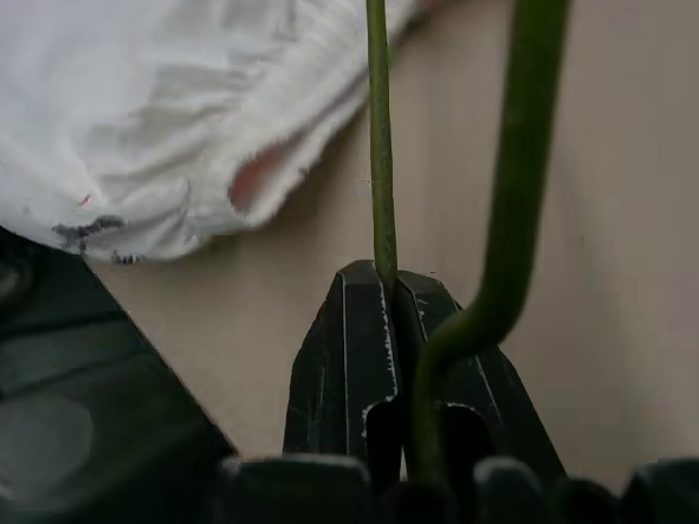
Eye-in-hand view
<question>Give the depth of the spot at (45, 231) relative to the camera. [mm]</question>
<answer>156 mm</answer>
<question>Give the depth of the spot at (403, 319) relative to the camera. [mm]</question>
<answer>73 mm</answer>
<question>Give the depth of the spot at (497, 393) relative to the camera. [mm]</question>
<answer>61 mm</answer>
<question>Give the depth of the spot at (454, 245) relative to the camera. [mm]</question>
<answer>158 mm</answer>
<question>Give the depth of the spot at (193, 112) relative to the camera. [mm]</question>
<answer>166 mm</answer>
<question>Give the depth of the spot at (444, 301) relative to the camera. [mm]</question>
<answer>74 mm</answer>
